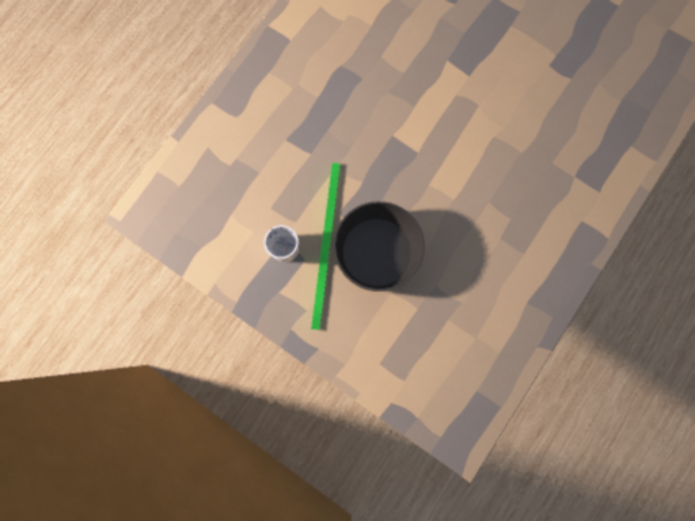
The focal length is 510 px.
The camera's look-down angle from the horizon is 81 deg.
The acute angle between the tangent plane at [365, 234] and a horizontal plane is 0 deg.
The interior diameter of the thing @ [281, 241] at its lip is 4.8 cm.
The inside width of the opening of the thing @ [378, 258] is 13.4 cm.
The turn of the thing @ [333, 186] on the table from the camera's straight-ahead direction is 7 deg.
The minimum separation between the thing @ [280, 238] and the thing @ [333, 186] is 3.6 cm.
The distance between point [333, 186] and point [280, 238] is 12.3 cm.
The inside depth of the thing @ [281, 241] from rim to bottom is 5.4 cm.
